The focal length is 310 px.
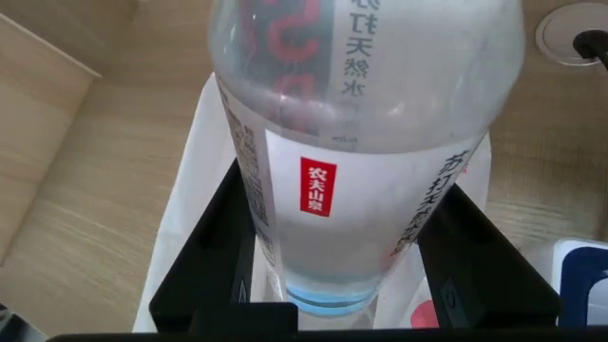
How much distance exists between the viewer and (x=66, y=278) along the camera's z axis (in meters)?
0.355

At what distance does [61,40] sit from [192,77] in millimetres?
185

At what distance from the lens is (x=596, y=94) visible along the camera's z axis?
0.741 ft

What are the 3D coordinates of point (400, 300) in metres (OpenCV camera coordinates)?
(0.068, 0.091, 0.214)

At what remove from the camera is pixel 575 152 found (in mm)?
216

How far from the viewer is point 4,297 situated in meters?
0.385

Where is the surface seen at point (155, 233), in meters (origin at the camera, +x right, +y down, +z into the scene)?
(-0.159, 0.068, 0.329)

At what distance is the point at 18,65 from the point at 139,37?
6.35 inches

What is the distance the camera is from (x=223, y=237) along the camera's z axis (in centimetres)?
8.1

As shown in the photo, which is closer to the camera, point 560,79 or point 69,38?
point 560,79

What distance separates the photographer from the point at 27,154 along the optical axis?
41.7 cm

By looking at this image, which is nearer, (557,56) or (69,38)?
(557,56)

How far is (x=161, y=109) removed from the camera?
1.324 ft

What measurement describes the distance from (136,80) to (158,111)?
3.50 inches

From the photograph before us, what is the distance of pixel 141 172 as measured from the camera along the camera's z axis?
1.223ft

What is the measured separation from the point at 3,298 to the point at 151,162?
10.20 inches

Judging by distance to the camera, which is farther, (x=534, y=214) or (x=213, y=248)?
(x=534, y=214)

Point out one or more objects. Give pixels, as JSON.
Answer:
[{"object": "bag", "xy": [190, 180]}, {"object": "bottle", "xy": [370, 142]}]
